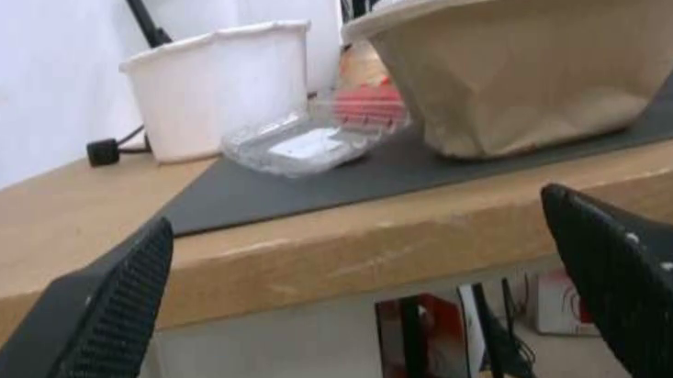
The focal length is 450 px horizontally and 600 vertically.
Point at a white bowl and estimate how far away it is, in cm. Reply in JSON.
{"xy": [223, 82], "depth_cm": 45.6}
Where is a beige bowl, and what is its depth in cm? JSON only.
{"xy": [517, 59], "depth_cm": 20.9}
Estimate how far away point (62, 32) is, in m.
0.834
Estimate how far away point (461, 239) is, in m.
0.197
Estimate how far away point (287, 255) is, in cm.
20.3
